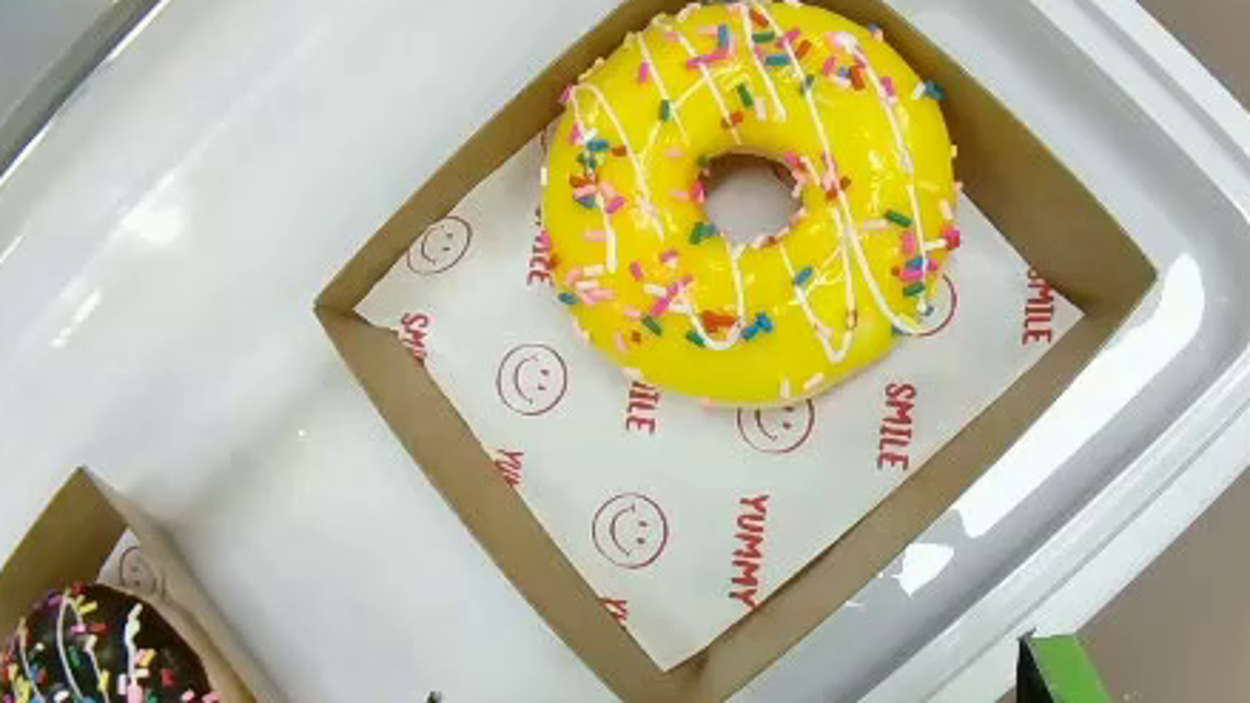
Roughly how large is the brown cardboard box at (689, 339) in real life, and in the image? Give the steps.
Actual span ~ 15.2 cm
Edge pixels: (480, 539), (967, 77)
Span in the image = sqrt((967 - 480)**2 + (539 - 77)**2) = 671 px
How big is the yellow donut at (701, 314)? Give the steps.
Actual span ~ 8.8 cm
Edge pixels: (548, 228), (952, 175)
Span in the image = sqrt((952 - 548)**2 + (228 - 175)**2) = 407 px
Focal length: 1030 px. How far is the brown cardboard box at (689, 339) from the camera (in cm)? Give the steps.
Distance from the camera = focal length * actual span / span in the image = 1030 * 15.2 / 671 = 23.3 cm
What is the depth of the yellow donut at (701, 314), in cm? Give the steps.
Distance from the camera = focal length * actual span / span in the image = 1030 * 8.8 / 407 = 22.3 cm
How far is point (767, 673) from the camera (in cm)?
23.1
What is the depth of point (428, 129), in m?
0.268
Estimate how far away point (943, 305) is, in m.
0.237
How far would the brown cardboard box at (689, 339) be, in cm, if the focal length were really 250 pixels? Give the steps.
Distance from the camera = focal length * actual span / span in the image = 250 * 15.2 / 671 = 5.7 cm
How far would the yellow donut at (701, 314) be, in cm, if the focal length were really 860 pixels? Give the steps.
Distance from the camera = focal length * actual span / span in the image = 860 * 8.8 / 407 = 18.6 cm
